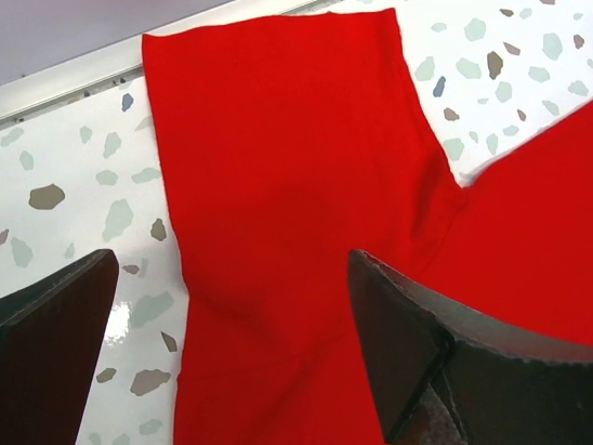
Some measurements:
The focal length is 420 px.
[request] By how much should the gripper move forward to bring its tips level with the metal rail seen at [226, 16]?
[reply] approximately 18.5 cm
[request] Quick one: lateral offset from the jaws to the metal rail seen at [226, 16]?
[reply] 0.8 cm to the left
